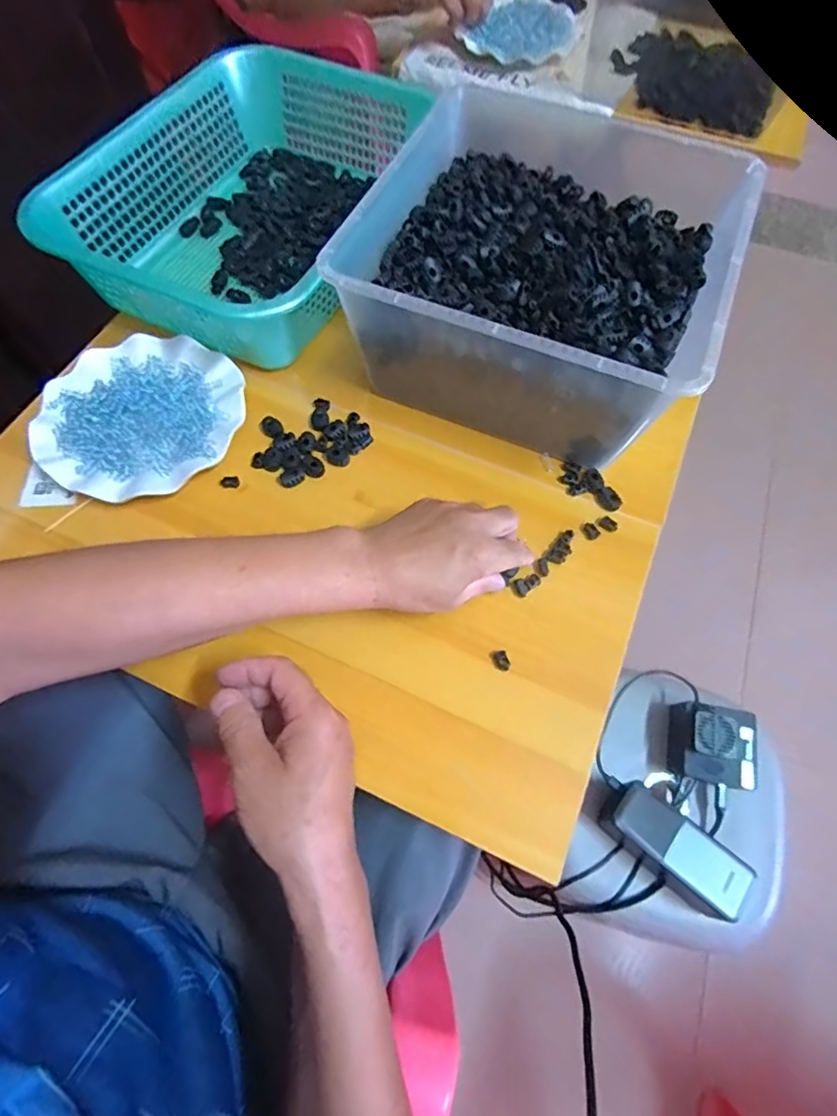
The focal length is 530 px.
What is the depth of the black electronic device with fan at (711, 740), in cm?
56.0
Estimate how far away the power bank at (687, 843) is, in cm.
51.7
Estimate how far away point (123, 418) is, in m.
0.483
